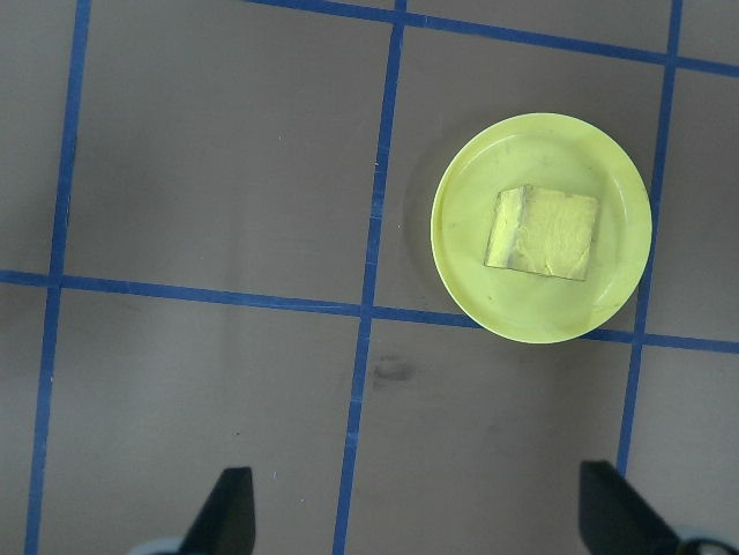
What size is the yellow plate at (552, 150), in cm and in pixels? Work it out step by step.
Actual size ≈ 18.4 cm
Edge pixels: (540, 113), (540, 342)
Size in the image = 342 - 113 = 229 px
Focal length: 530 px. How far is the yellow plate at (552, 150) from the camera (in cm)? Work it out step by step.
Distance from the camera = focal length × actual size / size in the image = 530 × 18.4 / 229 = 42.6 cm
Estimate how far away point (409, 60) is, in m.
0.430
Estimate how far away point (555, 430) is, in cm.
45.7
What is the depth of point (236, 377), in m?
0.429
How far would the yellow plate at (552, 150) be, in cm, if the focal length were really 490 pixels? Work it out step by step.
Distance from the camera = focal length × actual size / size in the image = 490 × 18.4 / 229 = 39.4 cm
